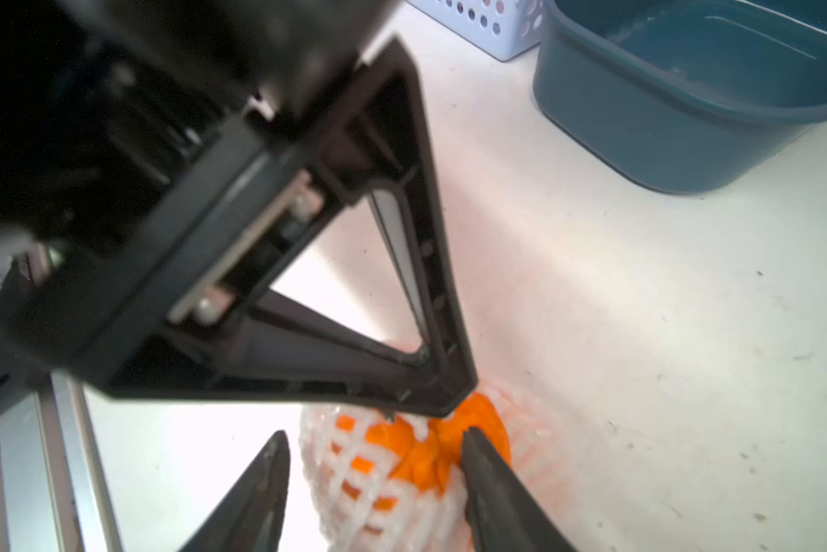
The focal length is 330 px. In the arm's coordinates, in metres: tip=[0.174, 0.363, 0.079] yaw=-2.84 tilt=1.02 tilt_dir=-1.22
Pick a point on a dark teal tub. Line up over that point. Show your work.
Dark teal tub: at (693, 66)
Going straight down, the gripper lands at: (381, 447)
Gap right in the image ≈ 0.241 m
Gap up in the image ≈ 0.251 m
Image right, in the arm's axes = (cos(yaw), sin(yaw)) = (cos(-2.84), sin(-2.84)) = (-0.955, -0.297)
Image up, in the arm's axes = (-sin(yaw), cos(yaw)) = (0.297, -0.955)
Move = gap right × image right + gap up × image up = 0.241 × (-0.955, -0.297) + 0.251 × (0.297, -0.955) = (-0.156, -0.311) m
Goal = tip + move = (0.174, 0.363) + (-0.156, -0.311) = (0.018, 0.052) m
Distance to move = √((-0.156)² + (-0.311)²) = 0.348 m
Lined up before moving (within 0.02 m)? 0.348 ≥ 0.02, so no
